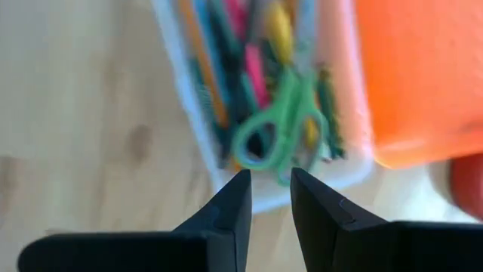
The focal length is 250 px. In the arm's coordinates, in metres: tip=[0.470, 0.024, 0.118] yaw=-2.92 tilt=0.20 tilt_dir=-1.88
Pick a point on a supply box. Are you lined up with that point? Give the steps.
Supply box: at (198, 136)
Going straight down, the gripper lands at: (246, 136)
Error right in the picture: about -0.042 m
Error up in the picture: about -0.001 m
Picture right, in the arm's axes = (cos(yaw), sin(yaw)) = (cos(-2.92), sin(-2.92)) = (-0.976, -0.220)
Picture up, in the arm's axes = (-sin(yaw), cos(yaw)) = (0.220, -0.976)
Move = error right * picture right + error up * picture up = -0.042 * (-0.976, -0.220) + (-0.001) * (0.220, -0.976) = (0.041, 0.010) m
Goal = tip + move = (0.470, 0.024) + (0.041, 0.010) = (0.511, 0.034) m
Length of the move = sqrt(0.041^2 + 0.010^2) = 0.042 m
Lined up (within 0.02 m)? 0.042 >= 0.02, so no
